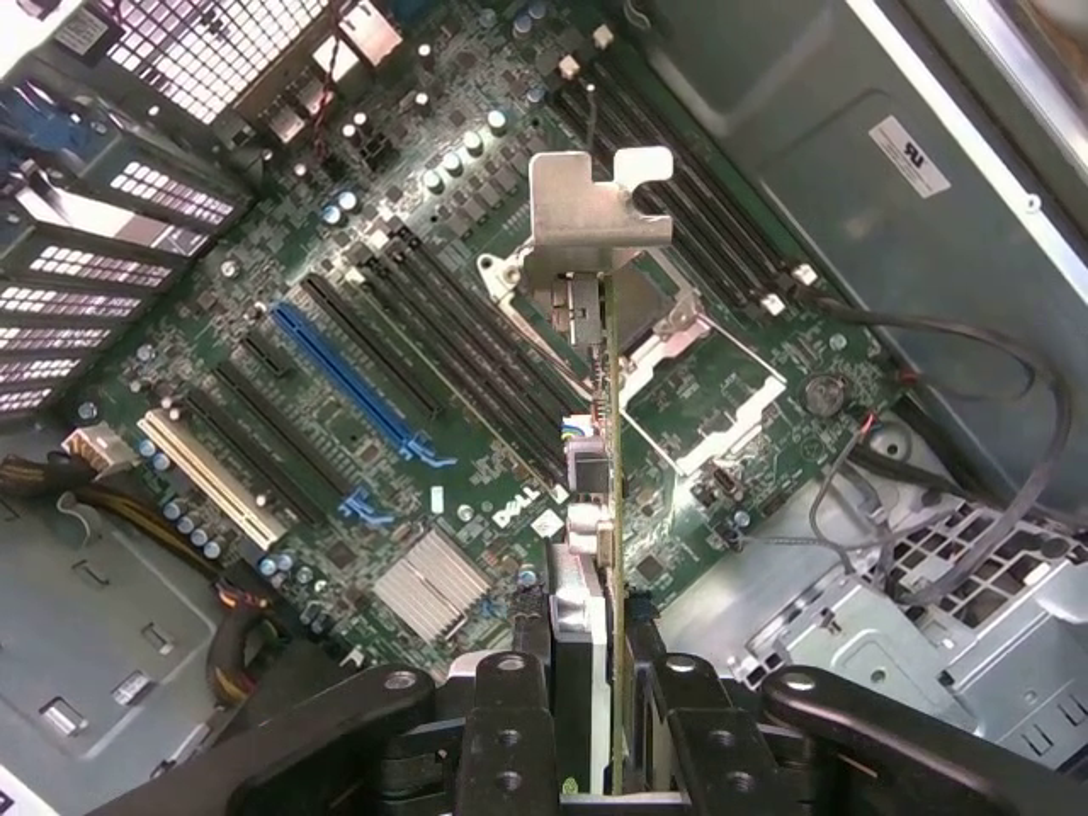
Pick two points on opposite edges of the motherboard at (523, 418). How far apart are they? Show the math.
Actual size: about 29.3 cm
Edge pixels: (283, 148), (679, 594)
Size in the image = sqrt((679 - 283)^2 + (594 - 148)^2) = 596 px
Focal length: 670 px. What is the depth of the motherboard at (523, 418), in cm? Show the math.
Depth = focal length * actual size / size in the image = 670 * 29.3 / 596 = 32.9 cm
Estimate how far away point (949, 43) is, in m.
0.174
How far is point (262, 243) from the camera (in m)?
0.321
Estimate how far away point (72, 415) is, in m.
0.328
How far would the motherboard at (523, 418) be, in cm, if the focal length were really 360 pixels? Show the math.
Depth = focal length * actual size / size in the image = 360 * 29.3 / 596 = 17.7 cm
